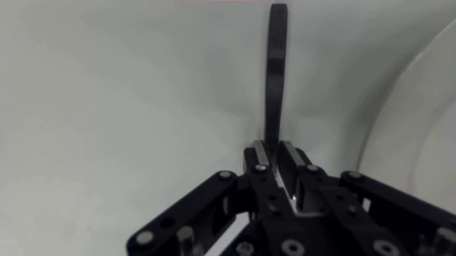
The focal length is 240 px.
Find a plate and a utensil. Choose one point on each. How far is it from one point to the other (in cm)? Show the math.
Plate: at (398, 117), depth ≈ 13.9 cm
Utensil: at (276, 71), depth ≈ 15.2 cm
Offset across the image ≈ 7.3 cm
Depth offset = 15.2 - 13.9 = 1.3 cm
Total distance = √(offset across the image² + depth offset²) = √(7.3² + 1.3²) = 7.4 cm
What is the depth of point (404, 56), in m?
0.150
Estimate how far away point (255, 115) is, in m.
0.163
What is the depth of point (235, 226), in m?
0.187
